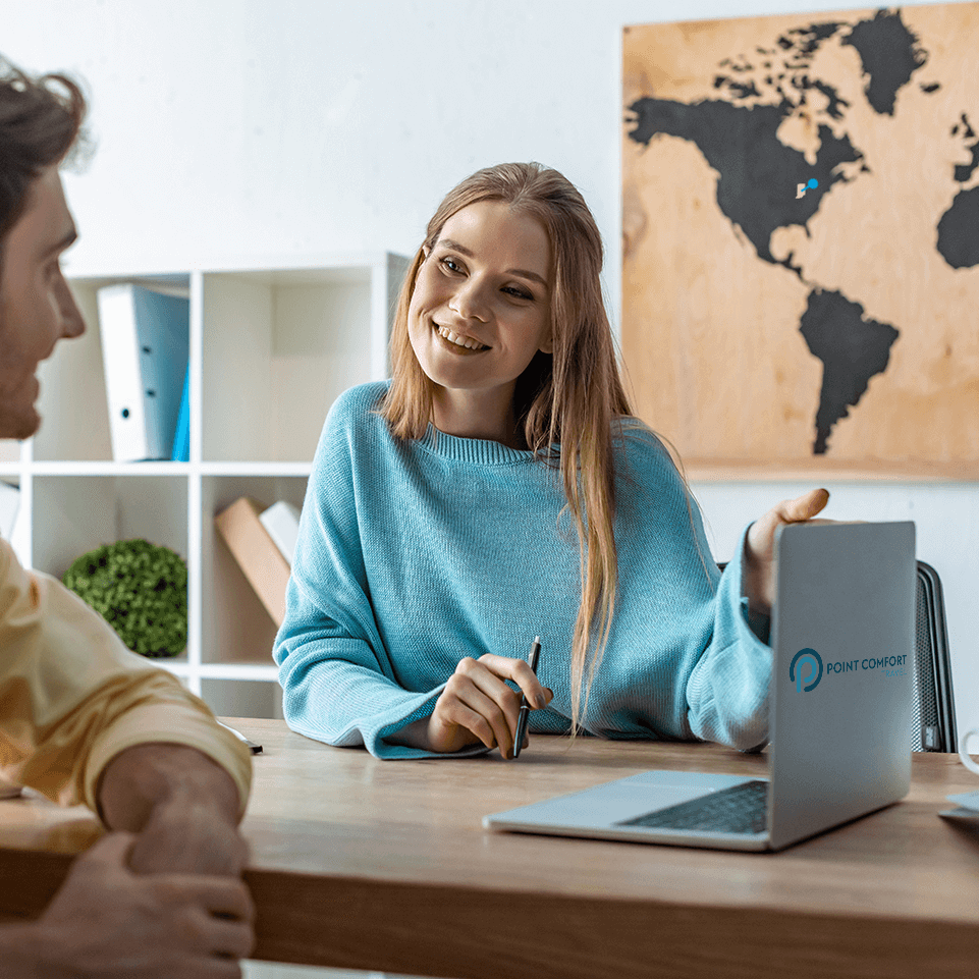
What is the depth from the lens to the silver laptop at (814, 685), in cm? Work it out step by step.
Edges: (503, 812), (877, 809)
True span across the view ≈ 29.3 cm
Apparent span = √((877 − 503)² + (812 − 809)²) = 374 px
Focal length ≈ 1290 px
Distance from the camera = focal length × true span ÷ apparent span = 1290 × 29.3 ÷ 374 = 101.1 cm
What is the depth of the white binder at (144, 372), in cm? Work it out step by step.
Edges: (143, 286), (150, 460)
True span across the view ≈ 36.9 cm
Apparent span = √((150 − 143)² + (460 − 286)²) = 174 px
Distance from the camera = focal length × true span ÷ apparent span = 1290 × 36.9 ÷ 174 = 273.6 cm
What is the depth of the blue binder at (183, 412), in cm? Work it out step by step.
Edges: (186, 363), (180, 461)
True span across the view ≈ 20.9 cm
Apparent span = √((186 − 180)² + (461 − 363)²) = 98 px
Distance from the camera = focal length × true span ÷ apparent span = 1290 × 20.9 ÷ 98 = 275.1 cm
